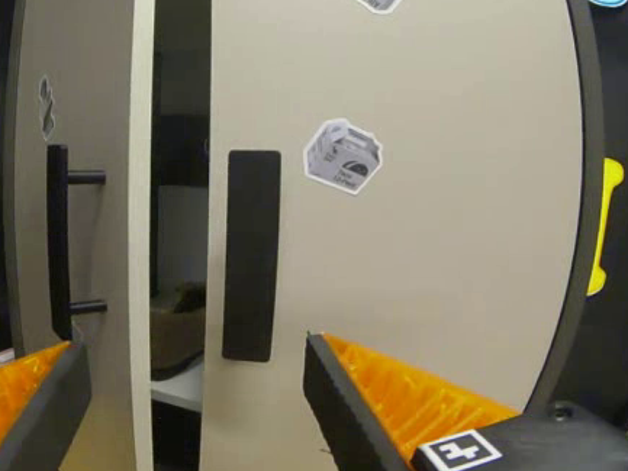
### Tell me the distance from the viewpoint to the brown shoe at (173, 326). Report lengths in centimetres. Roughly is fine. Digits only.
46

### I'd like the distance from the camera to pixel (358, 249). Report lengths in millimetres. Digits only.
284

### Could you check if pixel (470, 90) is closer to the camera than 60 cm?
Yep

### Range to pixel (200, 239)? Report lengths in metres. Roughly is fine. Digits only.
0.69

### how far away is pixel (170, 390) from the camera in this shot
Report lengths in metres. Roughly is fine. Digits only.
0.44

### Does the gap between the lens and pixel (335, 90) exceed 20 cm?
Yep

